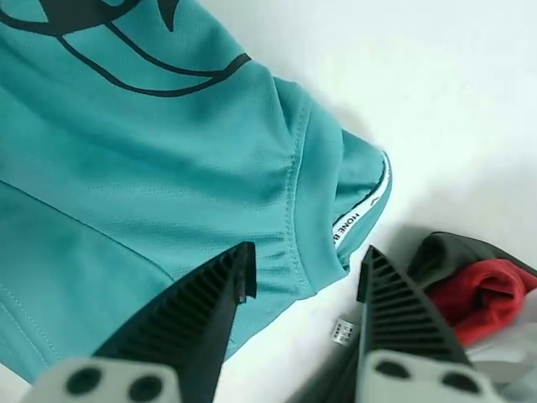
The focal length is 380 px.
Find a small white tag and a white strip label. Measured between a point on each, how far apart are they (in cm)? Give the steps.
Small white tag: at (341, 335), depth: about 21.0 cm
White strip label: at (349, 220), depth: about 19.1 cm
Difference in the image plane: about 6.4 cm
Depth difference = 21.0 - 19.1 = 1.9 cm
Distance = sqrt(difference in the image plane^2 + depth difference^2) = sqrt(6.4^2 + 1.9^2) = 6.7 cm
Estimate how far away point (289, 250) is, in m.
0.190
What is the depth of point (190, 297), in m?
0.102
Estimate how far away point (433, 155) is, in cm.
19.9
